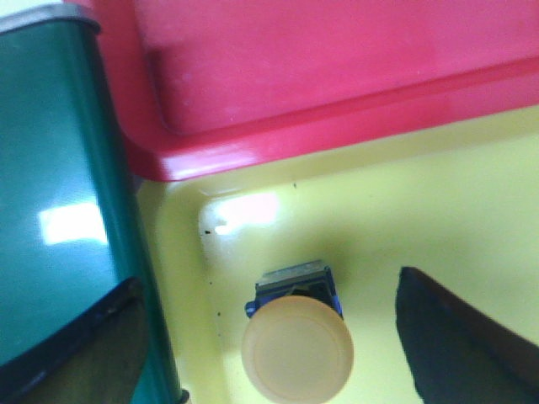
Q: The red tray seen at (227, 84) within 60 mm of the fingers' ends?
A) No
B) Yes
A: A) No
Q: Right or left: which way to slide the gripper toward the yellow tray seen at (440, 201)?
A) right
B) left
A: A) right
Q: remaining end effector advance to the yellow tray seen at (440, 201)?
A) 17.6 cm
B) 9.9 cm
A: B) 9.9 cm
